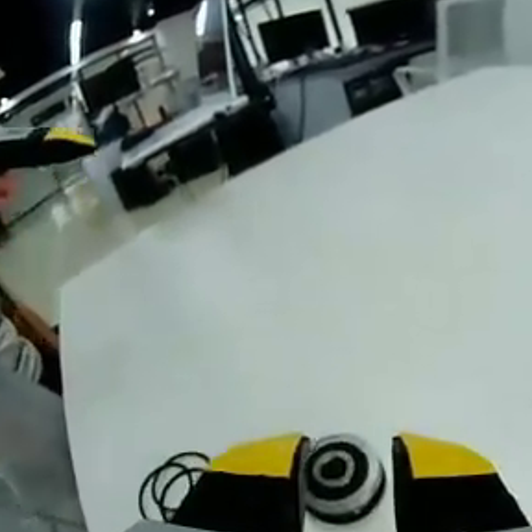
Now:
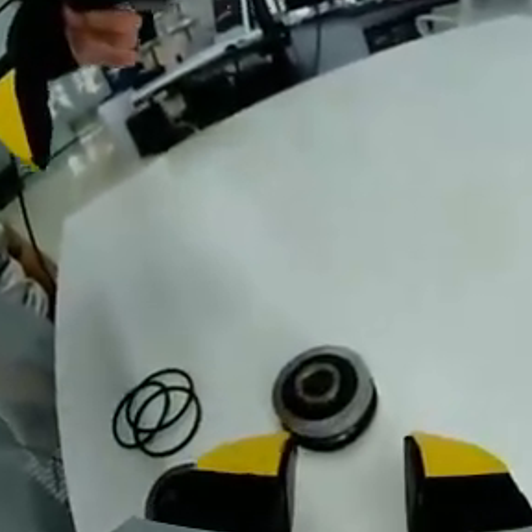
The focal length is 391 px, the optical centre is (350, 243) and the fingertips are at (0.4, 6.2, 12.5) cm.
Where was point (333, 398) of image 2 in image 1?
[348, 482]
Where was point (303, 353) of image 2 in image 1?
[319, 441]
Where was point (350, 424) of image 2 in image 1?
[363, 502]
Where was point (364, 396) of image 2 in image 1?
[375, 477]
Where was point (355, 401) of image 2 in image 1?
[367, 483]
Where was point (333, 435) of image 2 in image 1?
[347, 511]
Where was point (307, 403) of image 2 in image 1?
[325, 486]
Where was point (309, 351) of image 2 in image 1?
[324, 439]
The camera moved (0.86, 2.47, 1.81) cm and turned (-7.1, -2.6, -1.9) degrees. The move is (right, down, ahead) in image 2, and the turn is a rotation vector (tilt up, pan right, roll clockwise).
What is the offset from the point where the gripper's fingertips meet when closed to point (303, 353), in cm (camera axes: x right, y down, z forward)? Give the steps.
Same point in image 1: (319, 441)
Lens distortion: too large to triangulate
Estimated depth ≈ 16.2 cm
Right of the camera ≈ -2.0 cm
Down from the camera ≈ 4.7 cm
From the fingertips = (right, down, depth) - fingertips = (-2.0, 4.7, 16.2) - (0.4, 6.2, 12.5) = (-2.4, -1.5, 3.7) cm
Is that point where the fingertips would close? no
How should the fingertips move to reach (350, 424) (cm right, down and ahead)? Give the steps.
Same point in image 1: (363, 502)
Lens distortion: significant, but it mostly cancels in the depth
Corrected for the turn = (363, 502) rotated by (7.1, 2.6, 1.9) degrees = (372, 438)
Shift in x = 372 - 350 = 22 px
Pixels from centre = 372 - 350 = 22 px
Depth = (focal length · move right - pixels from centre · move ahead) / shift = (391 · 0.86 - 22 · 1.81) / 22 = (336.26 - 39.82) / 22 = 296.44 / 22 = 13.5 cm
Right of the camera ≈ 0.0 cm
Down from the camera ≈ 6.8 cm
From the fingertips = (right, down, depth) - fingertips = (0.0, 6.8, 13.5) - (0.4, 6.2, 12.5) = (-0.4, 0.6, 1.0) cm
Is that point where the fingertips would close? maybe
